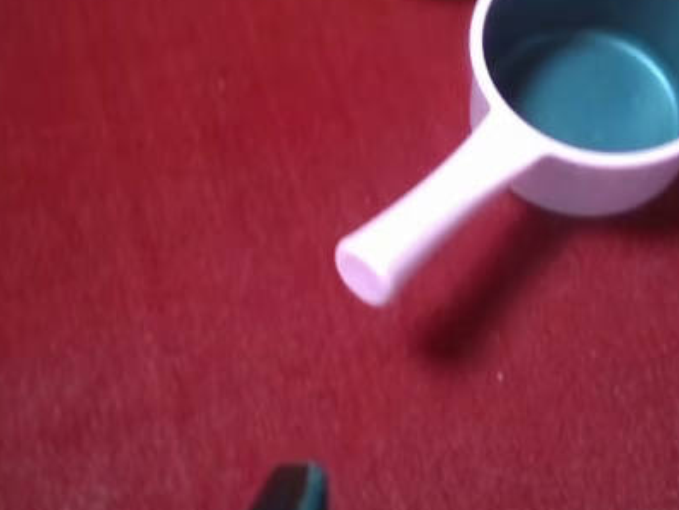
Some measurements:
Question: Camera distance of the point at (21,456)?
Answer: 32.6 centimeters

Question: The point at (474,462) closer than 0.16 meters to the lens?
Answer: no

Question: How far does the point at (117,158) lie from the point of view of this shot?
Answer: 36.0 centimeters

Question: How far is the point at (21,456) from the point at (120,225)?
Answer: 7.9 centimeters

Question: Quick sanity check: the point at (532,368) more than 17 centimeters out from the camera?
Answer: yes

